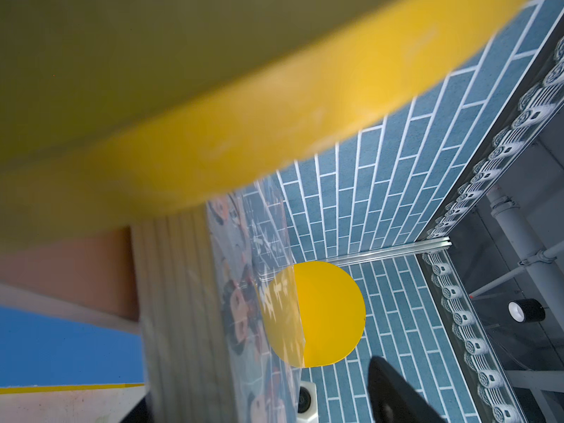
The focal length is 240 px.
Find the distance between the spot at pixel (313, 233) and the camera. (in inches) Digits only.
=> 29.0
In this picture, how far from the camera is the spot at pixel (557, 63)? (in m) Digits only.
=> 0.373
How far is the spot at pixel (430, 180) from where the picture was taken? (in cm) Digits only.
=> 56.7
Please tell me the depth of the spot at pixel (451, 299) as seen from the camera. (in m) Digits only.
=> 0.767
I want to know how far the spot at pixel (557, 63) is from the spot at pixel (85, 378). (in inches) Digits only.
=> 30.7
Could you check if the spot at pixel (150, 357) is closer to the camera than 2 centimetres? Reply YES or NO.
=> NO
